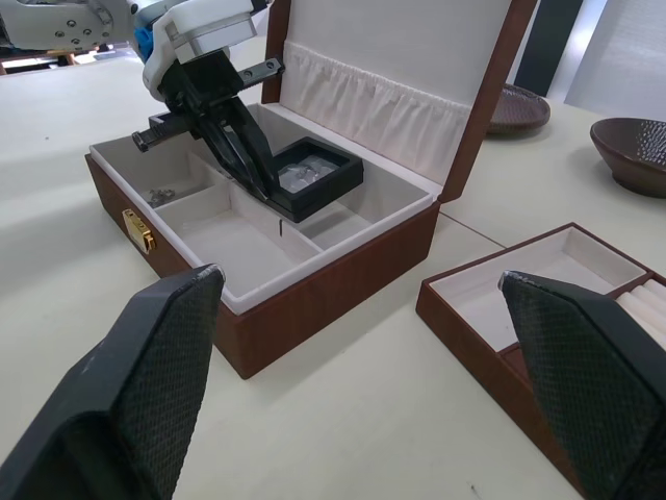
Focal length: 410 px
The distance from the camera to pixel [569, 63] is 74.9 cm.
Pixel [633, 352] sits 6.3 cm from the camera.
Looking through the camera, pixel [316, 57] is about 36.8 cm away.
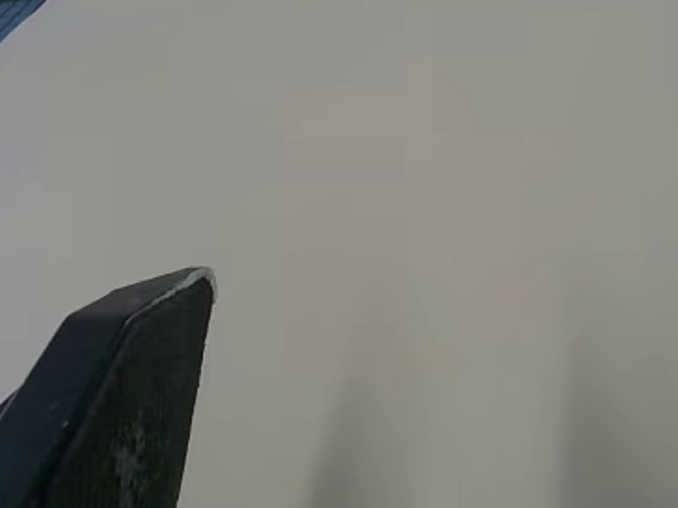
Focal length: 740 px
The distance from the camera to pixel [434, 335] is 15.6 cm.
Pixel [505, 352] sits 14.9 cm from the camera.
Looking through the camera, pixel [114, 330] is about 7.4 cm away.
